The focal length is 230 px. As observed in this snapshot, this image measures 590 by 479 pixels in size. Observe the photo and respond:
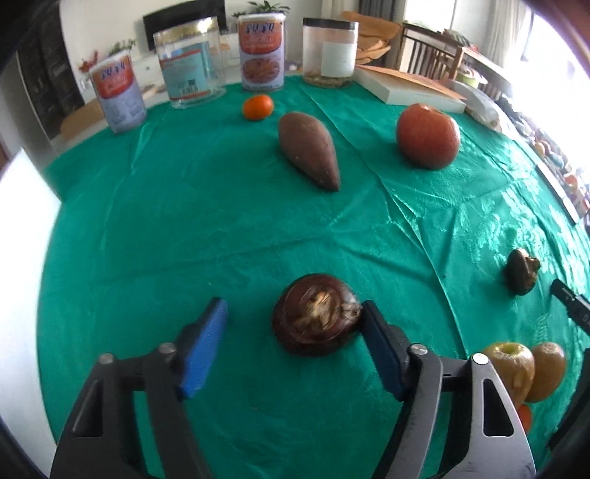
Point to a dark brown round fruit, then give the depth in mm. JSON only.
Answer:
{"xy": [315, 319], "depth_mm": 98}

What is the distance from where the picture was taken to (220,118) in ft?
0.75

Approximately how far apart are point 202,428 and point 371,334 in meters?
0.10

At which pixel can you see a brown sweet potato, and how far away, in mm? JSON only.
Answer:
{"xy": [308, 149], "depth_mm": 156}

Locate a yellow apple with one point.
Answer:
[511,369]

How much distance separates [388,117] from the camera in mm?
241

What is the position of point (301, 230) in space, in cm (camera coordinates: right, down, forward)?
(0.6, -0.9, 14.8)

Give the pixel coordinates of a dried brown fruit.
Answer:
(522, 271)

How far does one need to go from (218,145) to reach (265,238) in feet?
0.39

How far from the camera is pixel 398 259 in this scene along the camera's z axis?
0.454 ft

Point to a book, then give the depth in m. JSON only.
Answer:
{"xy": [406, 90], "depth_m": 0.253}

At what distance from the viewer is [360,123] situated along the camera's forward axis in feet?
0.74

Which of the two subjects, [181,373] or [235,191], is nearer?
[181,373]

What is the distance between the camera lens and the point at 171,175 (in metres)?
0.18

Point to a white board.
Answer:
[22,258]

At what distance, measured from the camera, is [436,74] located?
1.21 metres

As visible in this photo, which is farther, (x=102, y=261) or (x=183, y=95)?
(x=183, y=95)

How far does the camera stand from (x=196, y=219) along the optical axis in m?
0.15

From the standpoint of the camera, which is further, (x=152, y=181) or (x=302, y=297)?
(x=152, y=181)

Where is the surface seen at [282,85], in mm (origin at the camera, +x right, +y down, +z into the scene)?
(-15, -232, 274)

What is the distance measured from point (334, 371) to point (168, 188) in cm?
18.2

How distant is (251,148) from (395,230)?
14.2 centimetres

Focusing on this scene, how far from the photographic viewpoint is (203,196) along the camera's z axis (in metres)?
0.16
